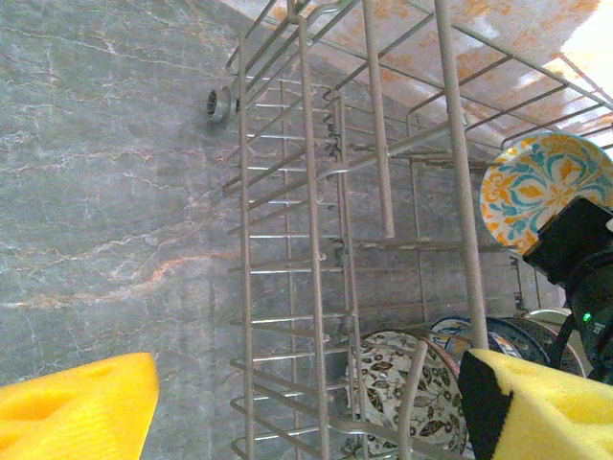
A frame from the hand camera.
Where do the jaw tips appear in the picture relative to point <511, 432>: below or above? Above.
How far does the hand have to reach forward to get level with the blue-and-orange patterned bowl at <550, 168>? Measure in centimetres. Approximately 31.2 cm.
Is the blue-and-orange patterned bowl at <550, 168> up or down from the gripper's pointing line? Down.
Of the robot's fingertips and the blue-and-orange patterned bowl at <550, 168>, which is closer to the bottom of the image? The robot's fingertips.
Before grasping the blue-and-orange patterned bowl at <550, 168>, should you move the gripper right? yes
